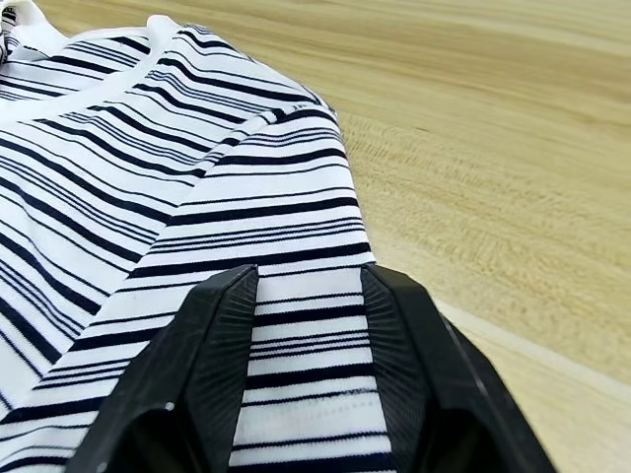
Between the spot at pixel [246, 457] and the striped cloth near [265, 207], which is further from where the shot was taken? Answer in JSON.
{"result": "striped cloth near [265, 207]"}

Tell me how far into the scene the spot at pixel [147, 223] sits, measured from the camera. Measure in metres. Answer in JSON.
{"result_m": 0.121}

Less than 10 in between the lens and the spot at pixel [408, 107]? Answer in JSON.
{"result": true}

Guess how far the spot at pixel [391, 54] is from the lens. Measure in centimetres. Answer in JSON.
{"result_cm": 17.3}

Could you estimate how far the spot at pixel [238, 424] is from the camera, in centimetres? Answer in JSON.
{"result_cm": 8.2}

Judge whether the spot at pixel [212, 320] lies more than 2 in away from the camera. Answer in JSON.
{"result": true}

